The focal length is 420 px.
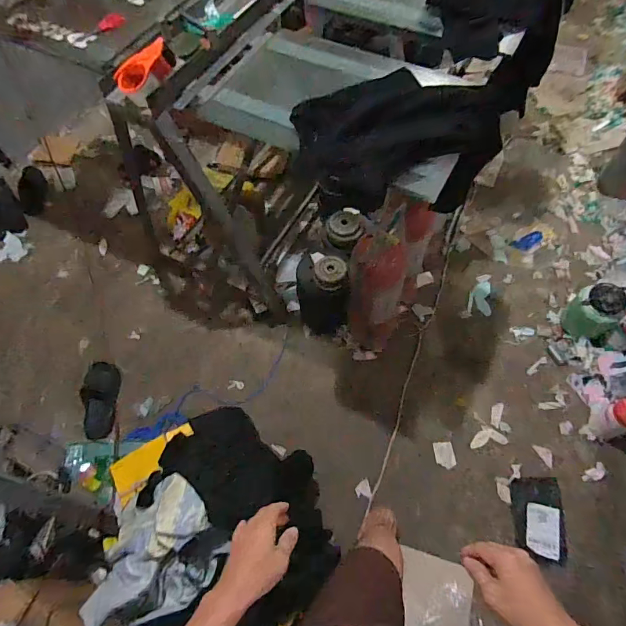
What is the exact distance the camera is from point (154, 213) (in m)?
2.049

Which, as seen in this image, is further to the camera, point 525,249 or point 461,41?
point 525,249

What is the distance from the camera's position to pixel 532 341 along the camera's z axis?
1596 millimetres

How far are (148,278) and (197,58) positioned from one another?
3.196ft

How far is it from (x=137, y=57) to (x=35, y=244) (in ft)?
4.708

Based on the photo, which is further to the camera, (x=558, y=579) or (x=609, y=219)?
(x=609, y=219)

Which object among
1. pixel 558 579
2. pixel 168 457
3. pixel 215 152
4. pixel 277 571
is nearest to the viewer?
pixel 277 571

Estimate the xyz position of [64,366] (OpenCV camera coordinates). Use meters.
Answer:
(-0.996, 0.212, 1.667)

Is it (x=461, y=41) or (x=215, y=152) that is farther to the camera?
(x=215, y=152)

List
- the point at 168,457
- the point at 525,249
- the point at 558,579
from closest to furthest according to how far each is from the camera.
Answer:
the point at 168,457 → the point at 558,579 → the point at 525,249

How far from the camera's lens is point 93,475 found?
141.3cm

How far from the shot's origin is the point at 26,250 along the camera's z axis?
205.2 cm

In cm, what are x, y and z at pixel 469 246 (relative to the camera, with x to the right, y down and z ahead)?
(68.9, -29.3, 184.0)

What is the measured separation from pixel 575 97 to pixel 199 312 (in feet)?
7.420

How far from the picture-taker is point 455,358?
5.116 feet

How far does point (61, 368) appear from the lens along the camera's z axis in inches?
65.37

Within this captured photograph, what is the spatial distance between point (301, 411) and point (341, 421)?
152mm

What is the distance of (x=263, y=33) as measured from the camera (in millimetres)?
1238

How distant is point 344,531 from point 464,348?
781 mm

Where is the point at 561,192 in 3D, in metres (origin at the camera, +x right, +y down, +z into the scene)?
(1.167, -0.568, 1.959)

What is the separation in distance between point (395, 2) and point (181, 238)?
1.195 m

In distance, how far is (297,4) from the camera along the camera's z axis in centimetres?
128.3

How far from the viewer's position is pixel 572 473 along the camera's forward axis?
54.08 inches
